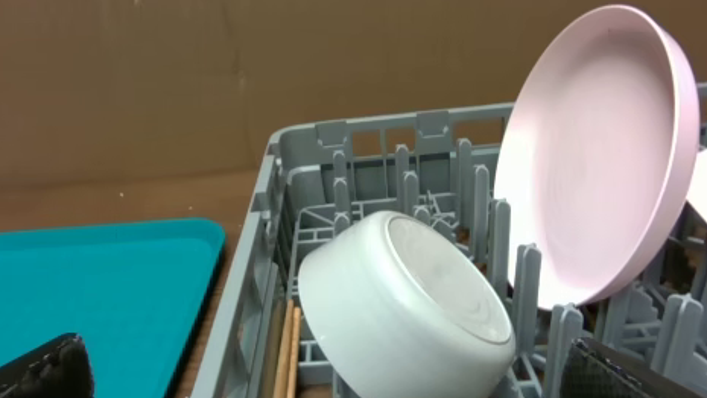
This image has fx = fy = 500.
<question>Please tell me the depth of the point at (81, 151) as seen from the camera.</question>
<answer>638 millimetres</answer>
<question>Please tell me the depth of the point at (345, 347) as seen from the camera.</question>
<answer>217 millimetres</answer>
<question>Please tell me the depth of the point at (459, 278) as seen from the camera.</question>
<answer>260 millimetres</answer>
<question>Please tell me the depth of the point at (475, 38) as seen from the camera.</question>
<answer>565 millimetres</answer>
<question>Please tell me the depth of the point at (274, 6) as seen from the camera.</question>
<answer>550 millimetres</answer>
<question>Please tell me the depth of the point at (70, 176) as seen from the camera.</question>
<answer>656 millimetres</answer>
